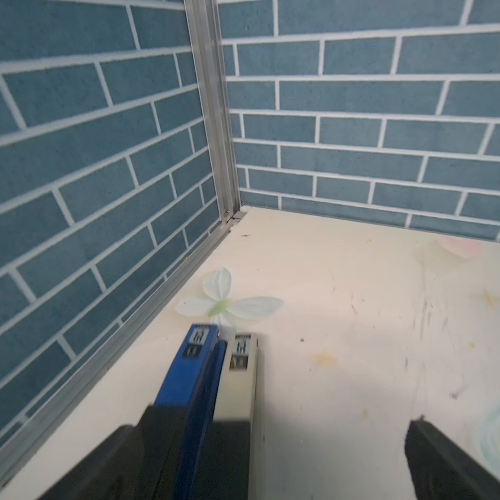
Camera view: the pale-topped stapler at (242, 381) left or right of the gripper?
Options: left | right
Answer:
left
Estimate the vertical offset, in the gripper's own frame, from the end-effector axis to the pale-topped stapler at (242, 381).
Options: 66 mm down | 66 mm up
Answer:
66 mm down
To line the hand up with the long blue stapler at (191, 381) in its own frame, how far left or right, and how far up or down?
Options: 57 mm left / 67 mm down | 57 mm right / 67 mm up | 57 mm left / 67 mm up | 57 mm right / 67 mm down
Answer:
57 mm left / 67 mm down
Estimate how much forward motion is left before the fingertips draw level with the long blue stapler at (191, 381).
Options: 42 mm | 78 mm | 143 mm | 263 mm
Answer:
78 mm
